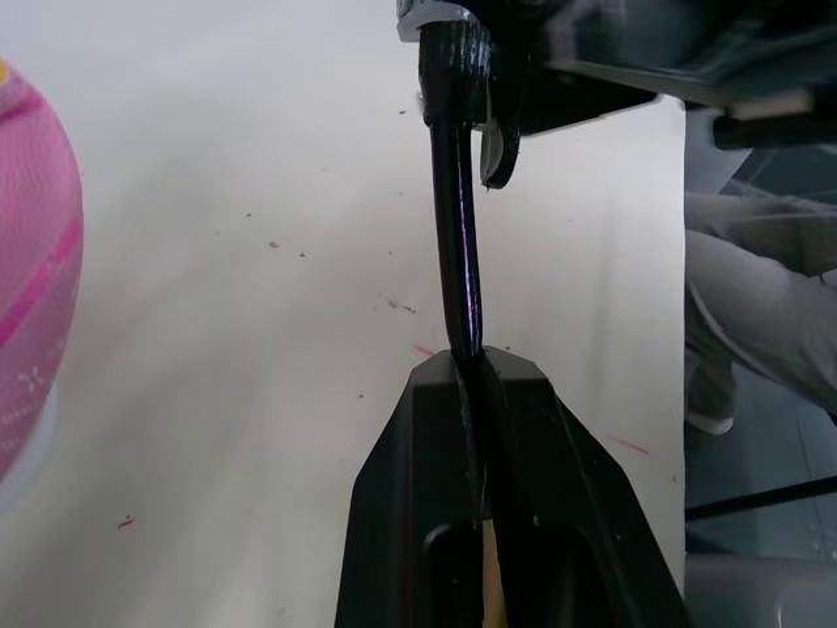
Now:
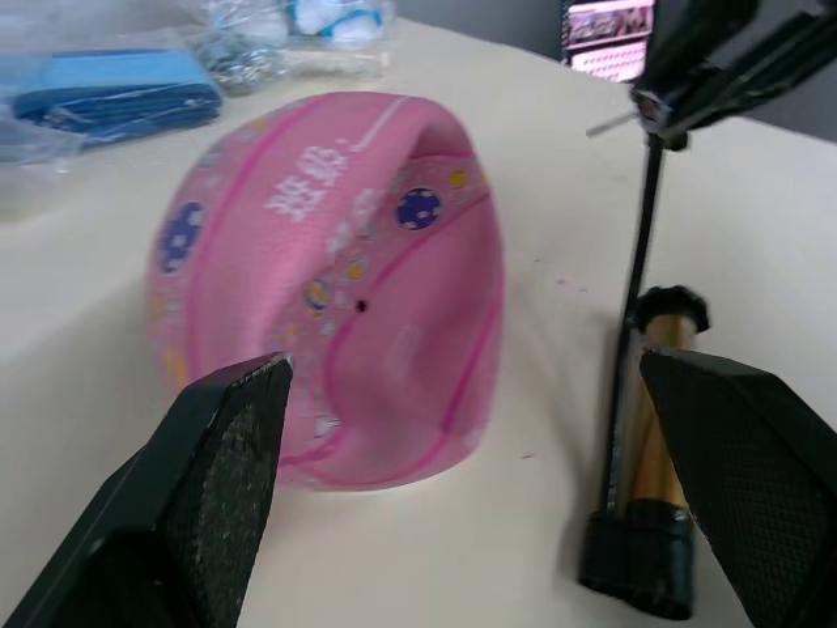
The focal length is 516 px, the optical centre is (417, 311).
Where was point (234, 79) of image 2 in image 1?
out of view
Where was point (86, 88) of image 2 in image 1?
out of view
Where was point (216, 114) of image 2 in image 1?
out of view
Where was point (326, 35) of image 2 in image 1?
out of view
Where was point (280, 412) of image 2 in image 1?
on the gripper
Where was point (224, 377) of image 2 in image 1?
on the gripper
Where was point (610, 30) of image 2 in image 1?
out of view
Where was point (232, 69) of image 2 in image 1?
out of view
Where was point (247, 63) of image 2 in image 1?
out of view
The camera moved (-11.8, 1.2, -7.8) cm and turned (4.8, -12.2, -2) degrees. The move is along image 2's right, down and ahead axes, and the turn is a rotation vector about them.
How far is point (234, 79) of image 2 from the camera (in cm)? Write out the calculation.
Same point in image 1: out of view, so can't triangulate
Depth by eye: about 55.2 cm
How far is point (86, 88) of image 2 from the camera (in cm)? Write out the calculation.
Same point in image 1: out of view, so can't triangulate
Depth by eye: about 42.2 cm
